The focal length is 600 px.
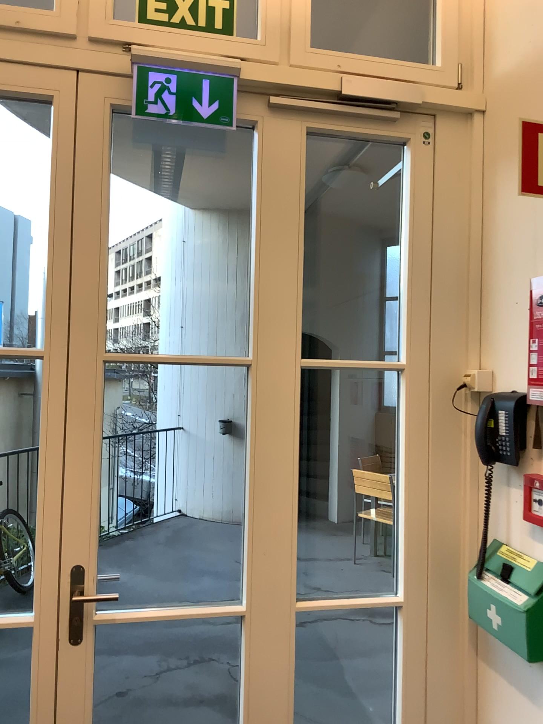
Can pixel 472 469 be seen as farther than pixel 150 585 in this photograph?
No

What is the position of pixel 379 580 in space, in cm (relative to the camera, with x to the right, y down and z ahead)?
(55, 115, 307)

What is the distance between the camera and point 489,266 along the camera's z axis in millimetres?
1987

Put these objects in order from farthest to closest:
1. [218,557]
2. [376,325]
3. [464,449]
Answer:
[218,557] > [376,325] > [464,449]

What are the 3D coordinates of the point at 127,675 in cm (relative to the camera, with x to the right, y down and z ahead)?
(-78, 175, 328)

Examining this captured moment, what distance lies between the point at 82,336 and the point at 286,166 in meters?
0.84

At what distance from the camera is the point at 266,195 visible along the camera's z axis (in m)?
1.95

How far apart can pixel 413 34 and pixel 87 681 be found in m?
2.78

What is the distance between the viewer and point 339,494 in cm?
377

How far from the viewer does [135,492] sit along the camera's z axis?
383cm

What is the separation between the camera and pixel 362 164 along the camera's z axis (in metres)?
3.34

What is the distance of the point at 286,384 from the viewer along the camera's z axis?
6.36 ft

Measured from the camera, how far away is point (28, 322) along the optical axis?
14.5 ft

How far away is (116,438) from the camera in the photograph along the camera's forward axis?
3.77 meters

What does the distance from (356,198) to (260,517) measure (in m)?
2.13

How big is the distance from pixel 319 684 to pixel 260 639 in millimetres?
1665

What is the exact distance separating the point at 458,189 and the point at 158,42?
3.55 feet

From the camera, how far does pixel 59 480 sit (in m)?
1.79

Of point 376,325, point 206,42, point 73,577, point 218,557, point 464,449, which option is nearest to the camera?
point 73,577

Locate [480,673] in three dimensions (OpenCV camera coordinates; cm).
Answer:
(69, 105, 198)

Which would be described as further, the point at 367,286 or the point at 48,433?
the point at 367,286

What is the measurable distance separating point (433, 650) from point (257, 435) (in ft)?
3.05

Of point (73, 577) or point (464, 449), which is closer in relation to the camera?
point (73, 577)
